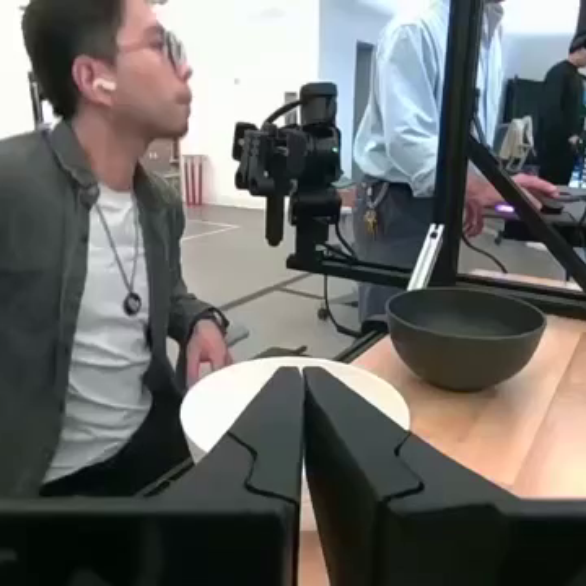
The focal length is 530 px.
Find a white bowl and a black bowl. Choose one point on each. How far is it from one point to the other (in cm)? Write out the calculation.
White bowl: pixel (218, 397), depth ≈ 38.9 cm
Black bowl: pixel (453, 349), depth ≈ 47.1 cm
Gap in the image plane ≈ 20.5 cm
Depth gap = 47.1 − 38.9 = 8.2 cm
Straight-line distance = √(gap in the image plane² + depth gap²) = √(20.5² + 8.2²) = 22.1 cm
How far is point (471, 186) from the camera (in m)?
0.839
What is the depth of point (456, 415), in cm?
46.8
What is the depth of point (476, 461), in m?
0.406
